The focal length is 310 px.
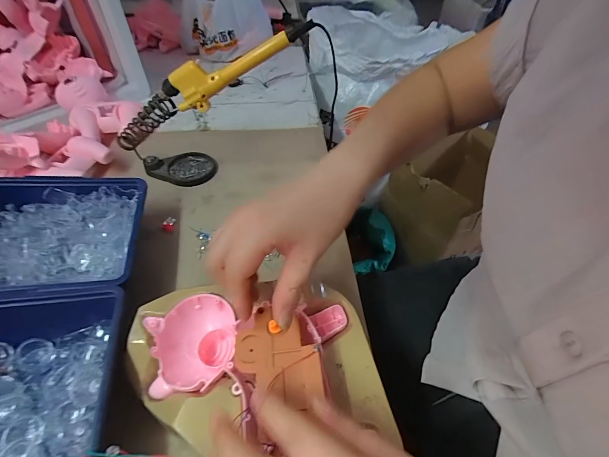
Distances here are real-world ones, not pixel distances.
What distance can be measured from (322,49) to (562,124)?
55.9 centimetres

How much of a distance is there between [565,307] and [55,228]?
0.425 meters

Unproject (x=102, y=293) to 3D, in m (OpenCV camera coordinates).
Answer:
(-0.166, 0.054, 0.255)

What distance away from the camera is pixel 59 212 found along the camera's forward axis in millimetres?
333

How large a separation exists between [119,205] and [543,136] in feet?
1.259

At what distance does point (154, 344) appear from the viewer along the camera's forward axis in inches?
9.38

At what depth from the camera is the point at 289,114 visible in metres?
0.589

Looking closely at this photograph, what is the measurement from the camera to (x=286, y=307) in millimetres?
205

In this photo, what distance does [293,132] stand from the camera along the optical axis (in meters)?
0.506

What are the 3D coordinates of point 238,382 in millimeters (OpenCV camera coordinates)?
(-46, 107, 216)

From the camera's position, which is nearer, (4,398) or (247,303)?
(247,303)

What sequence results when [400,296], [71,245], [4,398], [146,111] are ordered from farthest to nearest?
1. [400,296]
2. [146,111]
3. [71,245]
4. [4,398]

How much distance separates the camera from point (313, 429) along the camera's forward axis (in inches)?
5.99

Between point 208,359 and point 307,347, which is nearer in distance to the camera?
point 307,347

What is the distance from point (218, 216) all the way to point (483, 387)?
0.317 m

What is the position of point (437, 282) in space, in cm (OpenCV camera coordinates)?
(18.9, 7.7, 44.2)

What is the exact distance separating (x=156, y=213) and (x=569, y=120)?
404mm

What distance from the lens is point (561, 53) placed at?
0.640 feet

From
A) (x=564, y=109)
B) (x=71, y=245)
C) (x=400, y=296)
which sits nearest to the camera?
(x=564, y=109)

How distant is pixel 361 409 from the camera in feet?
0.722

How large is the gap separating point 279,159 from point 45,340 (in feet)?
1.117

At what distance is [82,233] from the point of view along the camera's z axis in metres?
0.325

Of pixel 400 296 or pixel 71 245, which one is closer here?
pixel 71 245
